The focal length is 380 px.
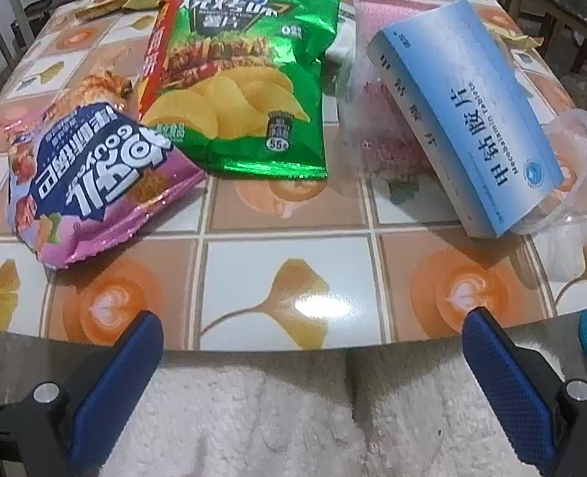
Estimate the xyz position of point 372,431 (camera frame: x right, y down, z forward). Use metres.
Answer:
(0.049, 0.126, 0.220)

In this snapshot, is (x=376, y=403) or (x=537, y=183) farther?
(x=376, y=403)

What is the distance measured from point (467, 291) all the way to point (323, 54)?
0.205 m

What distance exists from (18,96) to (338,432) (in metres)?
0.474

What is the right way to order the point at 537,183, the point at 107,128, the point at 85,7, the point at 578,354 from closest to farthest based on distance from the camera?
the point at 537,183
the point at 107,128
the point at 85,7
the point at 578,354

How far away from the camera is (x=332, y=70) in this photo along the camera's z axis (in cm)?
29.8

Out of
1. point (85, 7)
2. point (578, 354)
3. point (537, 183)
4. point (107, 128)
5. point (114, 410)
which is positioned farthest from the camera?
point (578, 354)

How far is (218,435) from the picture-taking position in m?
0.174

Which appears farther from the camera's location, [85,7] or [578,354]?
[578,354]

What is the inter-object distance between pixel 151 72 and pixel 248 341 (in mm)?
207

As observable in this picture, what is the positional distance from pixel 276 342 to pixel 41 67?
46.0 centimetres

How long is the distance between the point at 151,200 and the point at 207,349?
0.097 m

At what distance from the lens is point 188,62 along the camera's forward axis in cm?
24.3

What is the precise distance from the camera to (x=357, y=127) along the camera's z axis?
227 mm

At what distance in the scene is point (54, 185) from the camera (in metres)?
0.215

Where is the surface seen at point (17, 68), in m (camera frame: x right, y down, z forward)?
(-0.401, -0.230, 0.396)

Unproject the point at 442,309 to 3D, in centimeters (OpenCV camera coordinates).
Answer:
(7.9, 3.9, 18.9)

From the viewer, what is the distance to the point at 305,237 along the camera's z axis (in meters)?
0.219

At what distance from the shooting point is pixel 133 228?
21.5 centimetres

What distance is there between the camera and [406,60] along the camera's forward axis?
177 mm

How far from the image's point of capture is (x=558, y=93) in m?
0.309

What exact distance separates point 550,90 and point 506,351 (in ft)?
1.179

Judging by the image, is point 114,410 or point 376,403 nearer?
point 114,410
